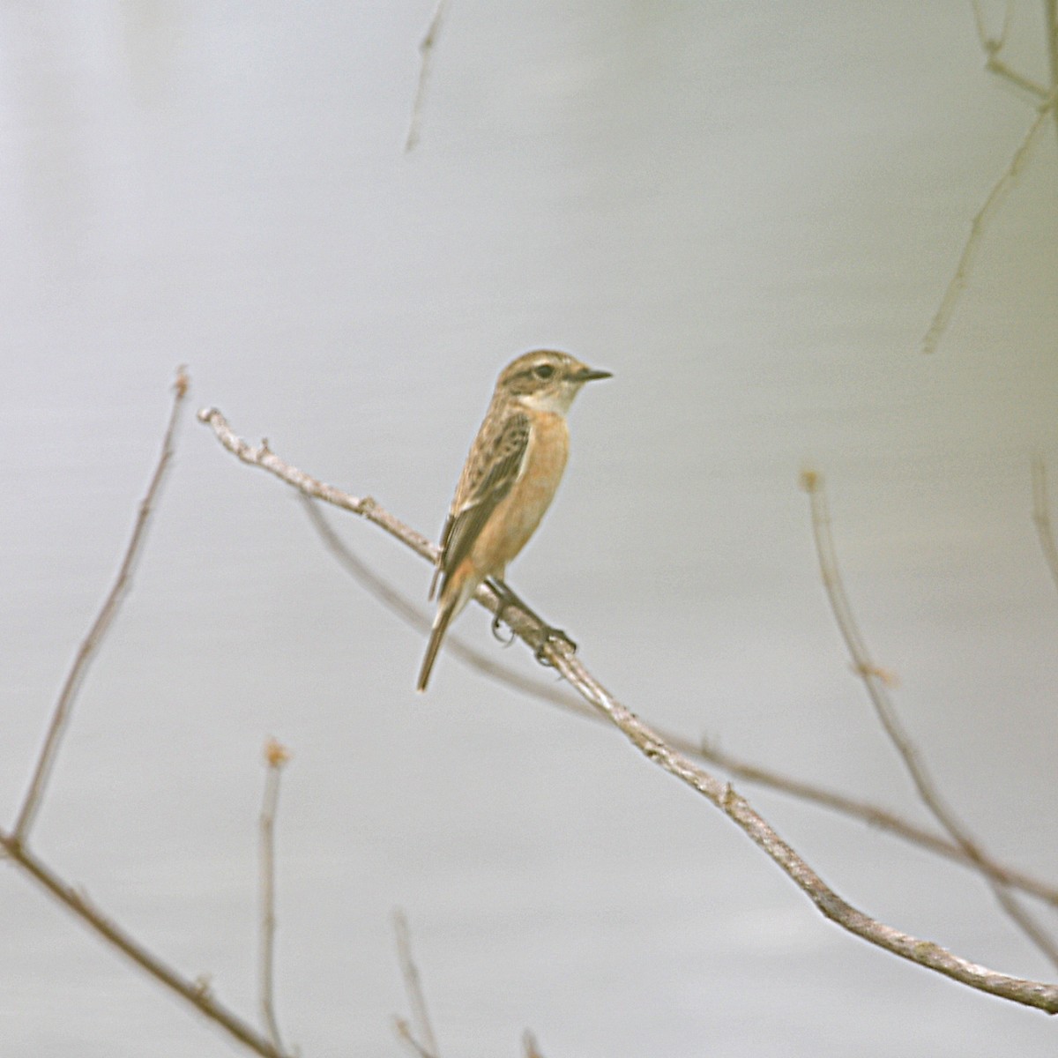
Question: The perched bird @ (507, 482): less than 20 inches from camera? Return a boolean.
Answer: false

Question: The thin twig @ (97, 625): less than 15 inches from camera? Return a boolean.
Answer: false

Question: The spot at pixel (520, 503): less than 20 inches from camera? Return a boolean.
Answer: false

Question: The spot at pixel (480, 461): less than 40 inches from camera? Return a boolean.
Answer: true

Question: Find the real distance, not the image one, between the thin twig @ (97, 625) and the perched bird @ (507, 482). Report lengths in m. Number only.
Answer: 0.148

